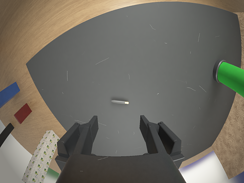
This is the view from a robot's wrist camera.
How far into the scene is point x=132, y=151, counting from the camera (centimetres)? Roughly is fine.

approximately 40 cm

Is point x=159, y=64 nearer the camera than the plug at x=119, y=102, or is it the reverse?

point x=159, y=64

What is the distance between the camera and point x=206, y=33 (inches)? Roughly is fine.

approximately 7 in

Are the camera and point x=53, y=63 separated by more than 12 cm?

yes

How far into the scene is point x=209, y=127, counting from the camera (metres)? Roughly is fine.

approximately 0.38 m

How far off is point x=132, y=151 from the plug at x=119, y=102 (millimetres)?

approximately 293 mm

